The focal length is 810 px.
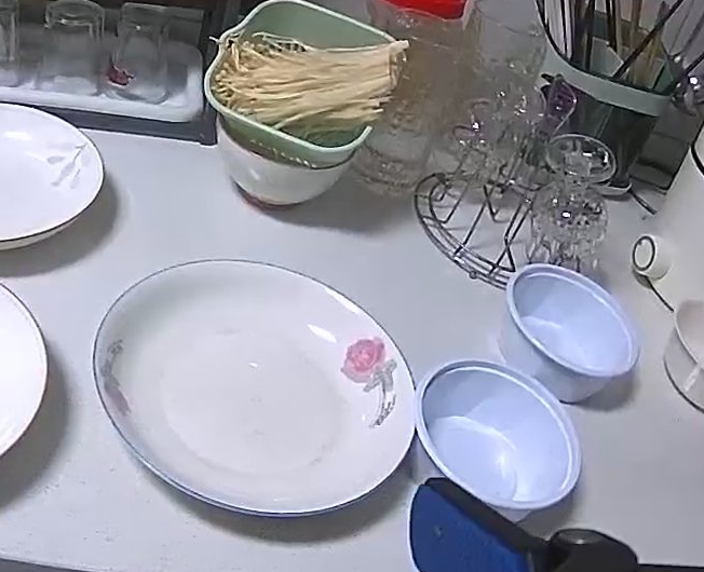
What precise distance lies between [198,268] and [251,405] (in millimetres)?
103

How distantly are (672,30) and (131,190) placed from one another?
64.1cm

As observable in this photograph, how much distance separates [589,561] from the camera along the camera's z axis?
3.79 inches

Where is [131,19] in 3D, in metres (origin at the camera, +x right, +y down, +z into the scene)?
(-0.194, -0.245, 0.693)

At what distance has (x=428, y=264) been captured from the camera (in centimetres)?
68.1

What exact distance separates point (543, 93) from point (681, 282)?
0.223 metres

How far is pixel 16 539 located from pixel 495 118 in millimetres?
529

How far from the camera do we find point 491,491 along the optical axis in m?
0.518

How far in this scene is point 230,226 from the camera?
2.097 ft

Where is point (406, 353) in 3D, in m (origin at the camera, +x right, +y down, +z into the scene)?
(0.041, 0.049, 0.594)

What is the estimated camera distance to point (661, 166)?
976 millimetres

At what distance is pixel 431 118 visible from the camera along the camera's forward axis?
699 millimetres

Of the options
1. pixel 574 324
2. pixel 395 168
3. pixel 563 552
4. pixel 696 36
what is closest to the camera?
pixel 563 552

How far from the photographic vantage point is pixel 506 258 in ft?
2.377

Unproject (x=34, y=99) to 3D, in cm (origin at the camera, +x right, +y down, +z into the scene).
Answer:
(-27.5, -16.7, 66.3)

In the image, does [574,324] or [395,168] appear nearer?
[574,324]

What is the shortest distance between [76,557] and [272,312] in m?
0.224

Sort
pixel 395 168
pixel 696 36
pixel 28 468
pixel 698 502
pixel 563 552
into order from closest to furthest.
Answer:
1. pixel 563 552
2. pixel 28 468
3. pixel 698 502
4. pixel 395 168
5. pixel 696 36

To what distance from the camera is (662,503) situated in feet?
1.847

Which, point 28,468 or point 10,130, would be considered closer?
point 28,468

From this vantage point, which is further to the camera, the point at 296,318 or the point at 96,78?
the point at 96,78

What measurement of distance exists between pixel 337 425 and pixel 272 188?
0.212 m

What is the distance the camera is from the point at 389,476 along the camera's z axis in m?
0.456
